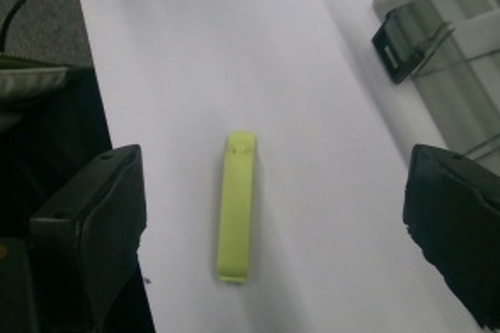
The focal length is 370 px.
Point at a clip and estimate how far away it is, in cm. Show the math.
Position in the image: (237, 204)
Edges: (231, 282), (240, 132)
Span in pixels = √((240 - 231)² + (282 - 132)²) = 150 px
True span ≈ 6.7 cm
Depth = focal length × true span / span in pixels = 370 × 6.7 / 150 = 16.5 cm
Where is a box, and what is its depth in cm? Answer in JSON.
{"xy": [477, 33], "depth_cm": 15.7}
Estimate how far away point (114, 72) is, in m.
0.20
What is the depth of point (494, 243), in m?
0.06
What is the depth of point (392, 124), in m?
0.18
